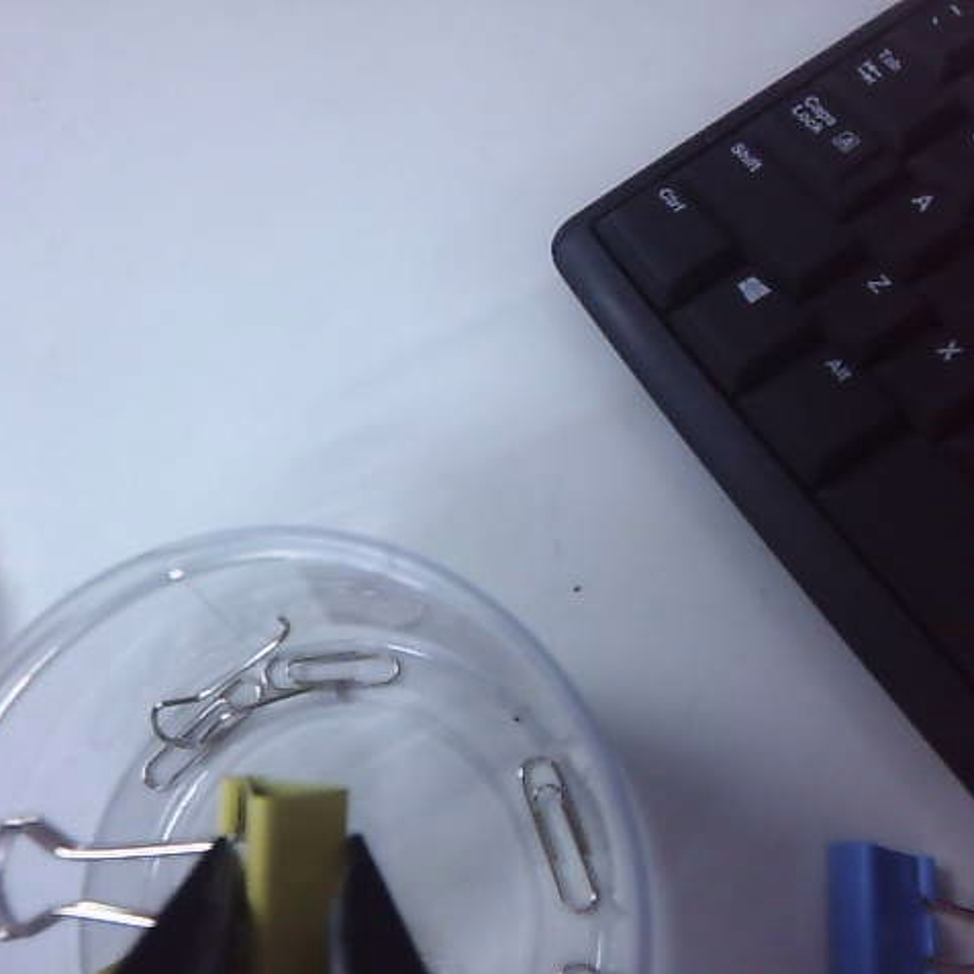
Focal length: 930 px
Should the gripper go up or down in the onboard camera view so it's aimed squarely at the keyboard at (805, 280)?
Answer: Nudge it up.
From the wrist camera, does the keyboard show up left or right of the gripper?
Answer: Should be right.
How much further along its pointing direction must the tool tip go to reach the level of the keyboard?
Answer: Looks like 0.125 m.
